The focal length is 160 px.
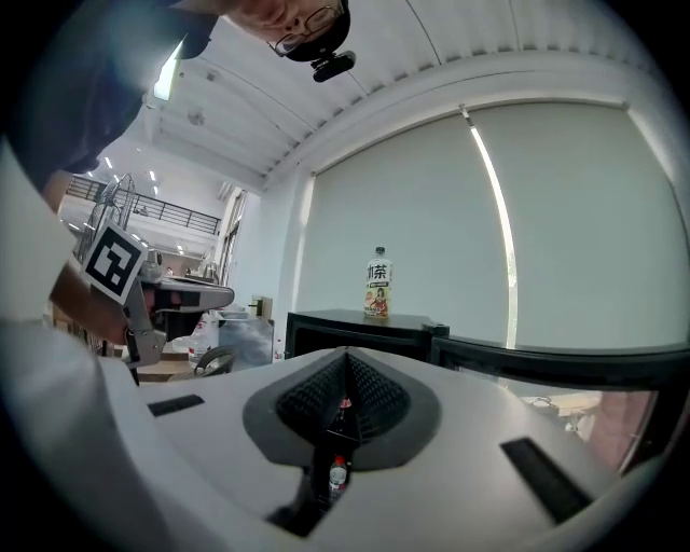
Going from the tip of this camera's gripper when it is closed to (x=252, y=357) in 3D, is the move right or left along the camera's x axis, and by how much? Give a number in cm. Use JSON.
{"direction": "left", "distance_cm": 88.4}

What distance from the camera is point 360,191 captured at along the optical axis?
5.108 feet

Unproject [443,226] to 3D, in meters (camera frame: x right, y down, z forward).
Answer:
(0.684, -0.305, 1.039)

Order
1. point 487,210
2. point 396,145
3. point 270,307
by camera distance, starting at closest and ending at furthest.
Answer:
point 487,210 → point 396,145 → point 270,307

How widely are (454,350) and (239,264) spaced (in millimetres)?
3289

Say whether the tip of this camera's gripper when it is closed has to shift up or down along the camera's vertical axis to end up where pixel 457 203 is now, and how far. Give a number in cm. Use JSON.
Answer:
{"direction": "up", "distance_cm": 53.4}

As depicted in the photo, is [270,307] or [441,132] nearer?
[441,132]

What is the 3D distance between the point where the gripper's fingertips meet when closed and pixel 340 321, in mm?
279

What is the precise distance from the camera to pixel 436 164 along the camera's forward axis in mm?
1123

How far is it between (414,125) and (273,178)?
87.95 inches

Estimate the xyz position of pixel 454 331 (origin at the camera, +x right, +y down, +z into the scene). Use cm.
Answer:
(67.8, 39.3, 88.6)

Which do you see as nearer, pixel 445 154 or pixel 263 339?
pixel 445 154

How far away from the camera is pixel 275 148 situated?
2036mm

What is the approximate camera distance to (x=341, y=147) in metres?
1.724

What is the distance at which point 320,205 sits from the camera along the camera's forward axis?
1900mm

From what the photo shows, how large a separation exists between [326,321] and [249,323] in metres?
1.339

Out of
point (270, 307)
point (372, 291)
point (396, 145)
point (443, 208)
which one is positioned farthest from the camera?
point (270, 307)

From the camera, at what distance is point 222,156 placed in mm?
2009

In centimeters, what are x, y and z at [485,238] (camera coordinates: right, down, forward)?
(89.5, -20.1, 85.7)

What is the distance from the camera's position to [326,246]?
1.704 meters

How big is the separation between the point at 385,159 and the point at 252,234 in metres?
2.347

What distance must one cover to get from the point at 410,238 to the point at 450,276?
403 millimetres

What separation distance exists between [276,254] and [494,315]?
209.1 centimetres

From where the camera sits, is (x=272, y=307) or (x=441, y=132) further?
(x=272, y=307)

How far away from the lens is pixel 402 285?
3.781ft

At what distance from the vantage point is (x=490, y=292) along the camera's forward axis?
0.800 meters

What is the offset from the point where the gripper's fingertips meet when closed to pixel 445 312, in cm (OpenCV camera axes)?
(64.5, 22.3, 83.7)
